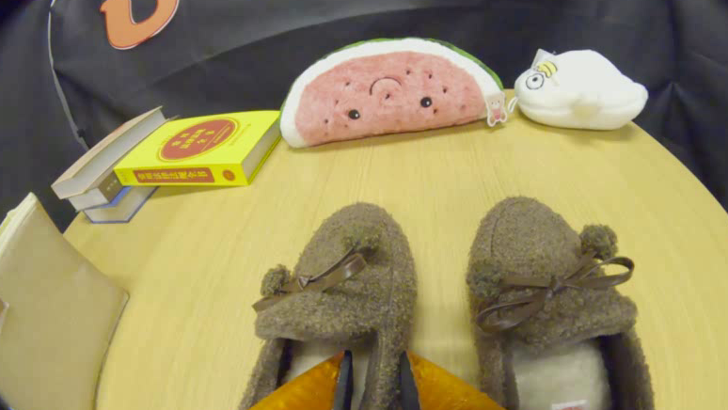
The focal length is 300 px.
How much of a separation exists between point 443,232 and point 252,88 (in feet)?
2.106

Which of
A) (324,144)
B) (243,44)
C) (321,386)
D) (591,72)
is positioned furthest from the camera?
(243,44)

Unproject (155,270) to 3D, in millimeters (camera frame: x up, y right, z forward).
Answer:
(-80, -244, 282)

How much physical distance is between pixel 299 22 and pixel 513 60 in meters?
0.488

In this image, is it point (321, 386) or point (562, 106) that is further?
point (562, 106)

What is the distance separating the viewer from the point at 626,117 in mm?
283

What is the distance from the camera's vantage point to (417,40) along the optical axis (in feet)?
1.088

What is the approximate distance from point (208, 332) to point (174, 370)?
2.13 inches

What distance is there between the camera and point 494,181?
30.4cm

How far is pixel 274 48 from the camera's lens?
0.588 meters

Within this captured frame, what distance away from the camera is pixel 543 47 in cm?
51.4

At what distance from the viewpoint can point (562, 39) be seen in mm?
484

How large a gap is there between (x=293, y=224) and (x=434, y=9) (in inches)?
22.80

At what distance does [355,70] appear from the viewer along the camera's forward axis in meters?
0.350

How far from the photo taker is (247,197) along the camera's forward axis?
36.4 cm

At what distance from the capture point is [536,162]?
0.319 meters

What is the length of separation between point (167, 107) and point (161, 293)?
711 millimetres

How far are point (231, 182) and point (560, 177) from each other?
16.24 inches

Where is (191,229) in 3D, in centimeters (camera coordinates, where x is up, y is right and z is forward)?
(-3.1, -21.5, 33.1)

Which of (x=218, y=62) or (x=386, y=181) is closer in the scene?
(x=386, y=181)

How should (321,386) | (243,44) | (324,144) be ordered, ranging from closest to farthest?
(321,386) < (324,144) < (243,44)

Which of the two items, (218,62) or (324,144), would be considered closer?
(324,144)

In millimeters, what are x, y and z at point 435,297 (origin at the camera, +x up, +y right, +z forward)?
(-77, 51, 205)
